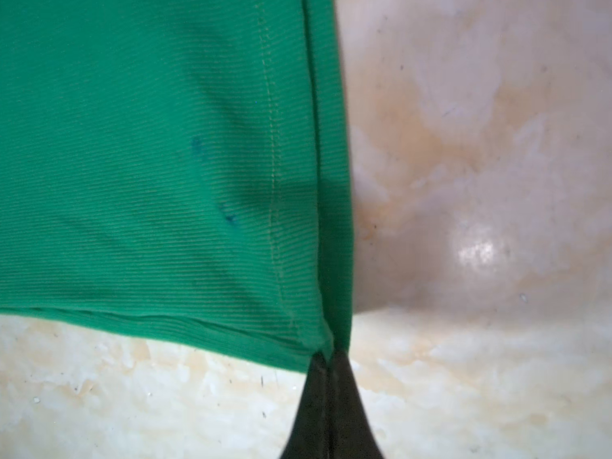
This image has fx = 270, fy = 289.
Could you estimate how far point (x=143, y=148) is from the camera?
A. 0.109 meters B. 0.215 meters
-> A
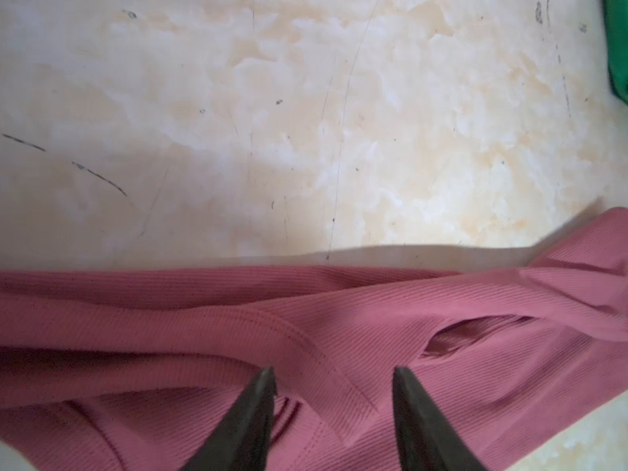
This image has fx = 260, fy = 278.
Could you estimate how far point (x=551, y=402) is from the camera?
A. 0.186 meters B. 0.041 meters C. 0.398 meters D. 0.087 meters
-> A
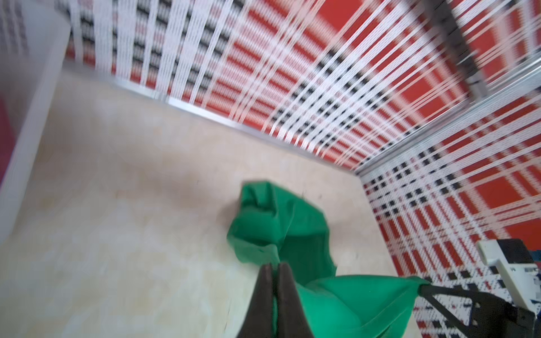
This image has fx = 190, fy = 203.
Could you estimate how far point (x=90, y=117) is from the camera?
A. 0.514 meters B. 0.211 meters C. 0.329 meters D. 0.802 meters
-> C
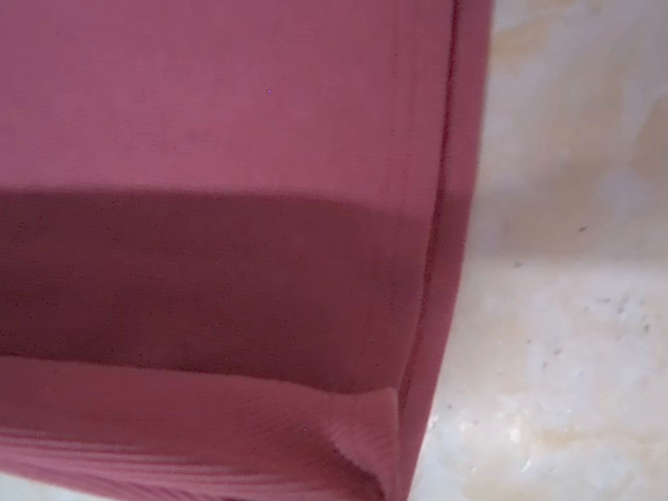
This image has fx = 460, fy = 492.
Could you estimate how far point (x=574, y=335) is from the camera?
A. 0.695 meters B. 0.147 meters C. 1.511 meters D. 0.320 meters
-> B
